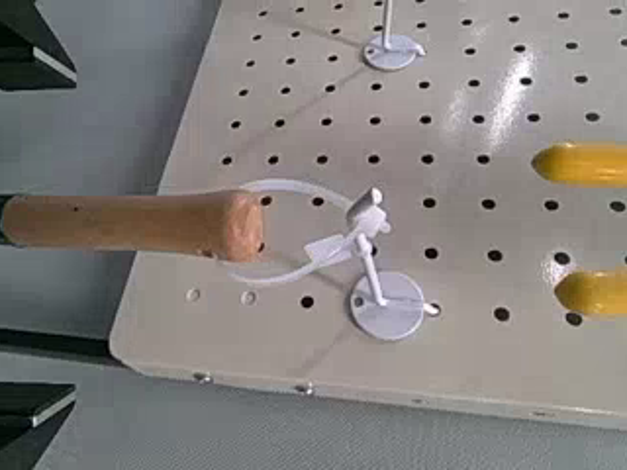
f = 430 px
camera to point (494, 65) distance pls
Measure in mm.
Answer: 269 millimeters
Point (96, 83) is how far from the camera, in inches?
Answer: 14.4 inches
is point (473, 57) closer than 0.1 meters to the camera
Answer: nope
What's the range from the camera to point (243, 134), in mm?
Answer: 263 millimeters
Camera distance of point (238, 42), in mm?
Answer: 311 millimeters
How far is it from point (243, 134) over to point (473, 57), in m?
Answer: 0.152 meters
